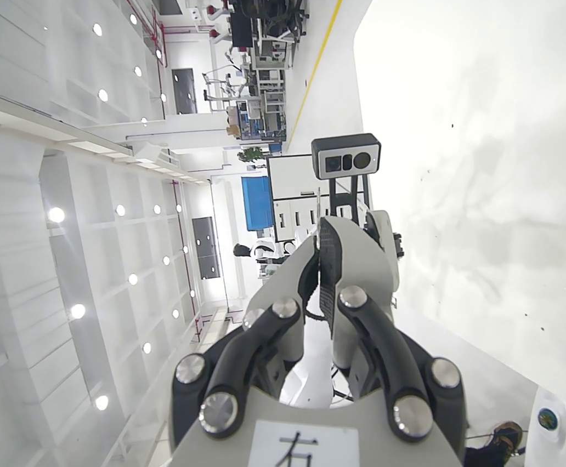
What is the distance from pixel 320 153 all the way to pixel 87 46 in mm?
5644

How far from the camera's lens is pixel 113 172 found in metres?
4.72

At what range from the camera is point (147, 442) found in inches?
167.26

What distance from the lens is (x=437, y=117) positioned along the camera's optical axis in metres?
0.34

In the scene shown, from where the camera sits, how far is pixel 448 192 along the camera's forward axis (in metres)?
0.33

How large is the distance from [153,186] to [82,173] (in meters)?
1.92

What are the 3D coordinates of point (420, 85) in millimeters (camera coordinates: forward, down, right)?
(359, -217, 204)

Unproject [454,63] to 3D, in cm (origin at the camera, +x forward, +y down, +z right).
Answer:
(28.8, -20.6, 20.8)

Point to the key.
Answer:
(317, 213)

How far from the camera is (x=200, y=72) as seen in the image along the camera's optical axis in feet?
20.53

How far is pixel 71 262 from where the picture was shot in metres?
3.70

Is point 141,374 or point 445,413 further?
point 141,374

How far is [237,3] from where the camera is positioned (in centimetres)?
381.4

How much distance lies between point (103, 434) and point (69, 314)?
69.28 inches

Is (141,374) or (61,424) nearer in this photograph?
(61,424)

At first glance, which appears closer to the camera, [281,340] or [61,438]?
[281,340]

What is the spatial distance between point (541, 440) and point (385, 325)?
33.20 inches

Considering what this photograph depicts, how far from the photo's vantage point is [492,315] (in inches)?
11.43
